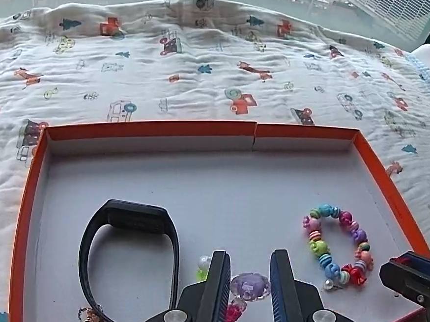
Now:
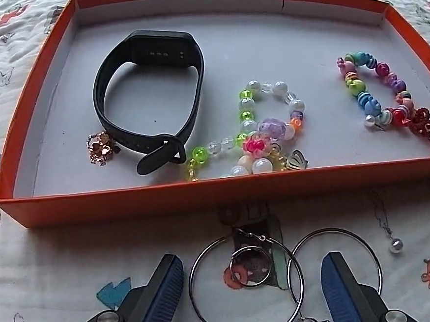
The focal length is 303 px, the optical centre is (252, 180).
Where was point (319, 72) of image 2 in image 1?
[285, 227]
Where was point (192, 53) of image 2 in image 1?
[166, 226]
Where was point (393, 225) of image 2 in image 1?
out of view
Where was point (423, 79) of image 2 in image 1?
[384, 216]
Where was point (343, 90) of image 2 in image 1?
[306, 250]
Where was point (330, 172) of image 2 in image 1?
out of view
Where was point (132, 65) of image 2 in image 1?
[109, 228]
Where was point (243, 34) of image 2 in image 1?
[214, 185]
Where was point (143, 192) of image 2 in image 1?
out of view
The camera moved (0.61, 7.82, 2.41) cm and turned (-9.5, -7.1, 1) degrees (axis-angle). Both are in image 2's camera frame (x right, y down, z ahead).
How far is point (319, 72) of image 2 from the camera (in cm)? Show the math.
Match in image 1: (285, 227)
Lens distortion: too large to triangulate
Depth ~ 20.6 cm
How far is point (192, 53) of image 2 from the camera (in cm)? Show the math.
Match in image 1: (166, 226)
Lens distortion: too large to triangulate
Depth ~ 17.4 cm
